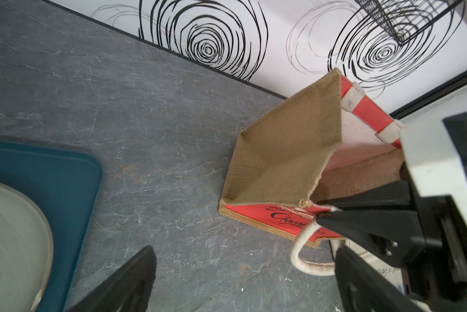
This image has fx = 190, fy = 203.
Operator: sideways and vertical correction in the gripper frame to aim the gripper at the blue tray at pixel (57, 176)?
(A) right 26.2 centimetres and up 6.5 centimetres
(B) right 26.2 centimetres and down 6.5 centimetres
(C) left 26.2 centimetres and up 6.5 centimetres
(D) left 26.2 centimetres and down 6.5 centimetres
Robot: (D) left 26.2 centimetres and down 6.5 centimetres
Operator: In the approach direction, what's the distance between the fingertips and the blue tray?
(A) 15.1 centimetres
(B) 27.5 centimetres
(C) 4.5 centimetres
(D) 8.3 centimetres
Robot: (A) 15.1 centimetres
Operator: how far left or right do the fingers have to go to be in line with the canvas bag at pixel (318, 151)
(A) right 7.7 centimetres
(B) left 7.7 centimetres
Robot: (A) right 7.7 centimetres
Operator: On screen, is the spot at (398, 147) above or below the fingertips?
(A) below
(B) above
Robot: (B) above
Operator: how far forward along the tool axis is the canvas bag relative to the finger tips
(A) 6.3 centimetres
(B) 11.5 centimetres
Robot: (B) 11.5 centimetres
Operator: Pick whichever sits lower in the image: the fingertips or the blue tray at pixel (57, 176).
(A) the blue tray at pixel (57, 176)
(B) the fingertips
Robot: (B) the fingertips
